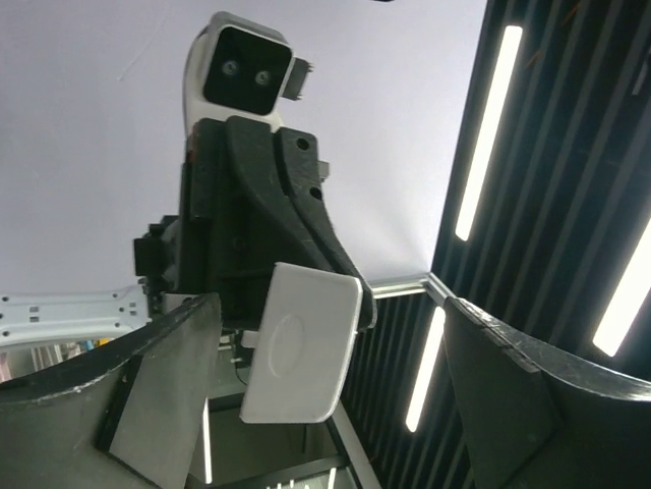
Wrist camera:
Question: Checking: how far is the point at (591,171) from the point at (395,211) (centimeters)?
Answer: 139 centimetres

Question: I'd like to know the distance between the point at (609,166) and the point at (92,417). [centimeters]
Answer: 214 centimetres

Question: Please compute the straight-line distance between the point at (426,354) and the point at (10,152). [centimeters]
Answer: 297 centimetres

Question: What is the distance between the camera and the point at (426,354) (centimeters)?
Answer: 320 centimetres

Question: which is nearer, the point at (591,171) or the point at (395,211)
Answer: the point at (395,211)

